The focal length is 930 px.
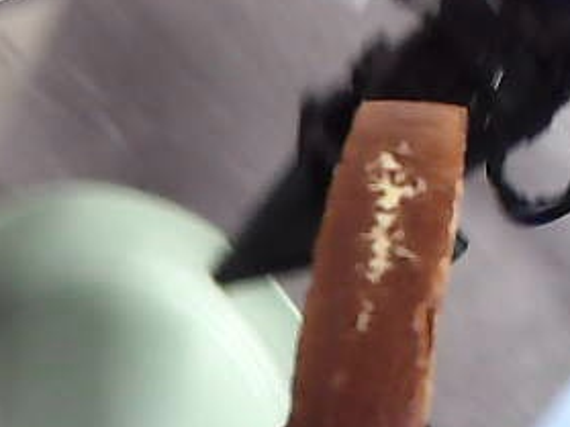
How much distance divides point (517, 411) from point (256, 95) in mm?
262

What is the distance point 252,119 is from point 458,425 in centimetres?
23.0

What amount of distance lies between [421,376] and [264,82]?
1.737ft

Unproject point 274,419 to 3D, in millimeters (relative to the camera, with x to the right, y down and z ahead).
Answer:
(-5, 100, 448)

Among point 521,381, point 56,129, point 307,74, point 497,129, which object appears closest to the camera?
point 497,129

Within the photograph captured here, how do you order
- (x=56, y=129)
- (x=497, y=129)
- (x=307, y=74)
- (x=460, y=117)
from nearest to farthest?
(x=460, y=117) < (x=497, y=129) < (x=56, y=129) < (x=307, y=74)

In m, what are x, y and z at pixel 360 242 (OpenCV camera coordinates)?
(0.009, 0.003, 0.107)

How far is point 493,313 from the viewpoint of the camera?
0.60m

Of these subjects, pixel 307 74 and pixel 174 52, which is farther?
pixel 307 74

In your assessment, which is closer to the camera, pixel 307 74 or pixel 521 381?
pixel 521 381

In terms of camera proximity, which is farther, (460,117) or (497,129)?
(497,129)

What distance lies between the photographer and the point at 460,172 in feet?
0.38

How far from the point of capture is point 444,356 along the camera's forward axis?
55.4 cm

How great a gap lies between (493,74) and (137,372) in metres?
0.21

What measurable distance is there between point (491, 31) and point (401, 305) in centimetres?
25.0

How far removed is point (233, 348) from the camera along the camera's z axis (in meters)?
0.46

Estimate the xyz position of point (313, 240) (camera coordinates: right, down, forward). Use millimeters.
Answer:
(11, 10, 364)

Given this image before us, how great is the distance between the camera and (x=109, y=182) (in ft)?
1.69

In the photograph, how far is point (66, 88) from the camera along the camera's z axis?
0.54m

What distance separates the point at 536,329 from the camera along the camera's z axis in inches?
23.92

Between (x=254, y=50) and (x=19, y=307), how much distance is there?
0.28m

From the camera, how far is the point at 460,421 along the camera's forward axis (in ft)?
1.74

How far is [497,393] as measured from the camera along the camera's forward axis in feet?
1.83
